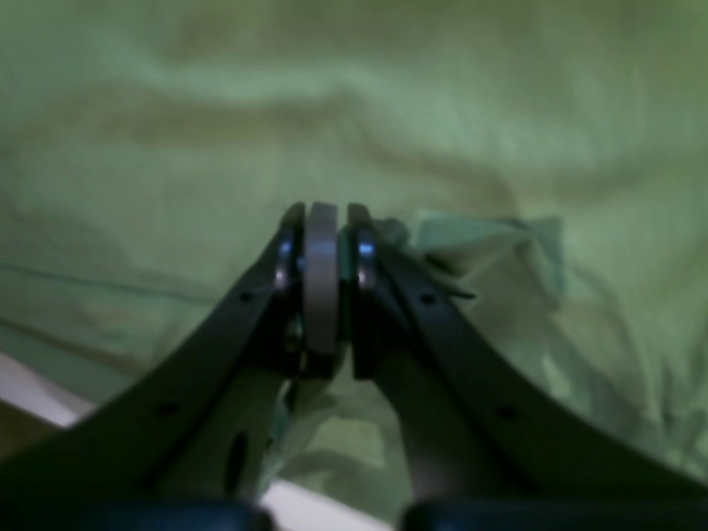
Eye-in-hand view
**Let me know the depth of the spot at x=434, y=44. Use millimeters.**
139 mm

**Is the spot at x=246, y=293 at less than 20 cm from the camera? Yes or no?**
Yes

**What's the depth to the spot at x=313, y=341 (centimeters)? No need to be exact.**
9 cm

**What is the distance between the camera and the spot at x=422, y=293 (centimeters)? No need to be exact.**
8 cm

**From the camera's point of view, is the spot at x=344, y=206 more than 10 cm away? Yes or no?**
Yes

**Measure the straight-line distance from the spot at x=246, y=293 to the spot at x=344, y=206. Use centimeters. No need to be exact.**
9 cm

